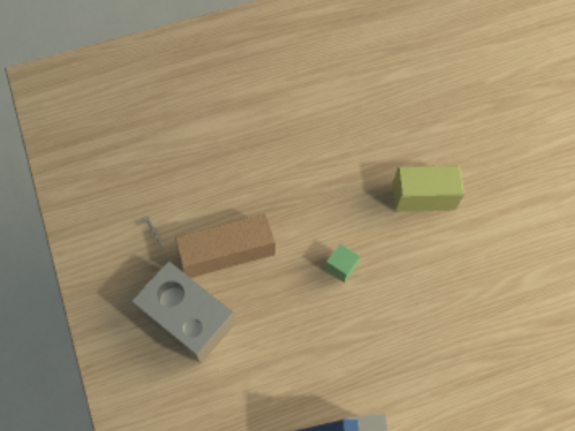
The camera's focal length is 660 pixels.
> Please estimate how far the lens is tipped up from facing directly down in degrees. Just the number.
26
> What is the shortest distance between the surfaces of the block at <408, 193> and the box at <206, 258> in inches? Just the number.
5.4
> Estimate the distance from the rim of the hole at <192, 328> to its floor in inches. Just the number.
0.3
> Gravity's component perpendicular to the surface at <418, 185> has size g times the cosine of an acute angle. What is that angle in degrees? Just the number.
1
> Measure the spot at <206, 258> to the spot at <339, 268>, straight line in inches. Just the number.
5.2
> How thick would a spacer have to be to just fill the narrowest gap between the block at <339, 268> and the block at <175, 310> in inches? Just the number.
4.2
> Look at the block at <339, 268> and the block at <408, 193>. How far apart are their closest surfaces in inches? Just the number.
2.9
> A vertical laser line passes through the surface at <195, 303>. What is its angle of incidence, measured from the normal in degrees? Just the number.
0
